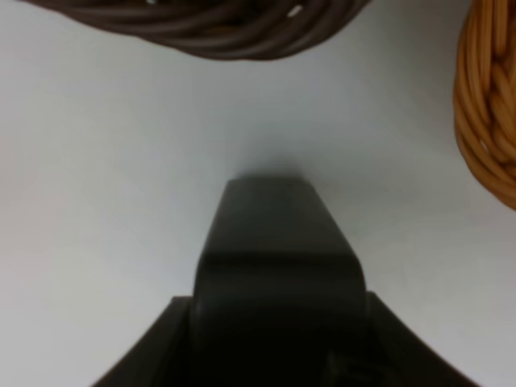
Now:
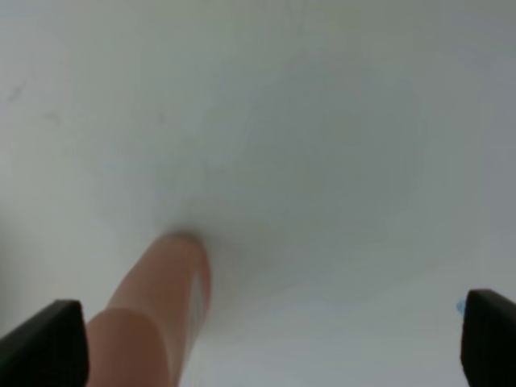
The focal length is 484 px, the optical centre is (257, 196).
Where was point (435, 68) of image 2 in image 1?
out of view
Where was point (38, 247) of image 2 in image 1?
out of view
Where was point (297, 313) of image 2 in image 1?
out of view
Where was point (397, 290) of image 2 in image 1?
out of view
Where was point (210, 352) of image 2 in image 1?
out of view
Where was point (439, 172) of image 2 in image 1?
out of view
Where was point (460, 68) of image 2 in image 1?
out of view
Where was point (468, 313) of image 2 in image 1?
on the gripper
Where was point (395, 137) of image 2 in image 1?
out of view
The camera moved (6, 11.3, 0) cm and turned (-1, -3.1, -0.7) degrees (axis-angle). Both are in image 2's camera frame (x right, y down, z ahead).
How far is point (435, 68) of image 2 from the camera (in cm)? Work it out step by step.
Same point in image 1: out of view, so can't triangulate
Depth by eye ≈ 20.5 cm
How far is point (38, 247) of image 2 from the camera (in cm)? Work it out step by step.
Same point in image 1: out of view, so can't triangulate
Depth by eye ≈ 22.2 cm
